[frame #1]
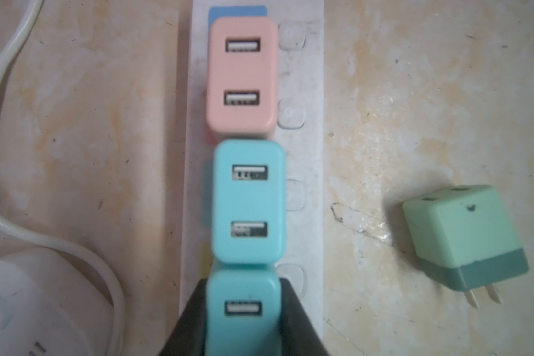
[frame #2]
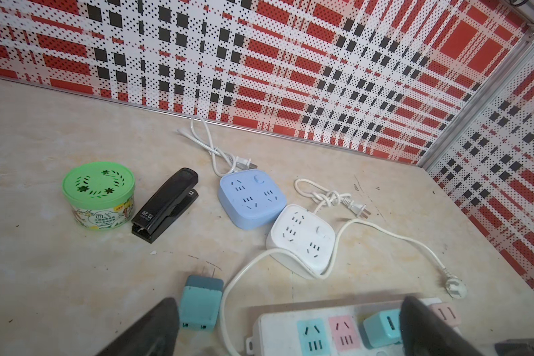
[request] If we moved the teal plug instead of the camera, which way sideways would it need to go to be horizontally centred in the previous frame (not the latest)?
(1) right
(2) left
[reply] 2
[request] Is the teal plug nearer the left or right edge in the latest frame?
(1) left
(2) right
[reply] 2
